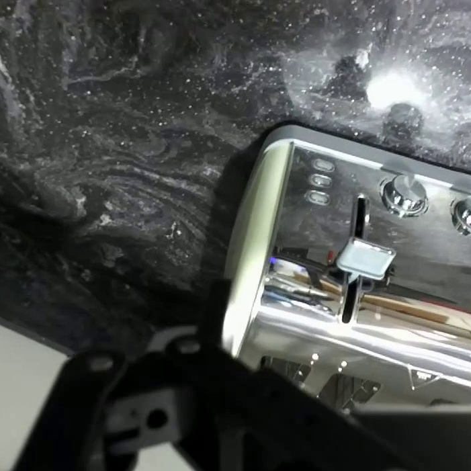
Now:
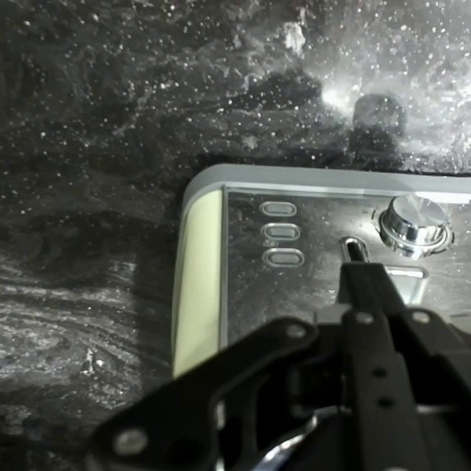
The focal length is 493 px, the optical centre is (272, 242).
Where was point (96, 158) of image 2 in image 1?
[216, 102]
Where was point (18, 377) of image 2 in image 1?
[123, 228]
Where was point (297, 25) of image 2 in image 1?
[366, 51]
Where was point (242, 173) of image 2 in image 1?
[307, 135]
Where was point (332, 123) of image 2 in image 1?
[374, 116]
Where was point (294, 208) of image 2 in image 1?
[333, 167]
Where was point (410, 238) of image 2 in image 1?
[399, 204]
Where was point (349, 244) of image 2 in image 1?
[360, 198]
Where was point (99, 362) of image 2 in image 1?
[178, 232]
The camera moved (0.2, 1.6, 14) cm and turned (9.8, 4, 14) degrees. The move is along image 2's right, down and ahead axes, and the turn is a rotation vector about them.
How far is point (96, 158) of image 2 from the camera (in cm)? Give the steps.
Match in image 1: (216, 102)
Lens distortion: small
Without the rotation = (216, 102) rotated by (-9.8, -4, -14) degrees = (162, 209)
Disparity in x = 162 - 96 = 66 px
Pixels from centre = 162 - 272 = -110 px
Depth = (focal length × move right - pixels from centre × move ahead) / disparity = (493 × 0.2 - (-110) × 14) / 66 = (98.6 - (-1540)) / 66 = 1638.6 / 66 = 24.8 cm
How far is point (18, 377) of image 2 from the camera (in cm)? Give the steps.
Match in image 1: (123, 228)
Lens distortion: small
Without the rotation = (123, 228) rotated by (-9.8, -4, -14) degrees = (94, 355)
Disparity in x = 94 - 18 = 76 px
Pixels from centre = 94 - 272 = -178 px
Depth = (focal length × move right - pixels from centre × move ahead) / disparity = (493 × 0.2 - (-178) × 14) / 76 = (98.6 - (-2492)) / 76 = 2590.6 / 76 = 34.1 cm
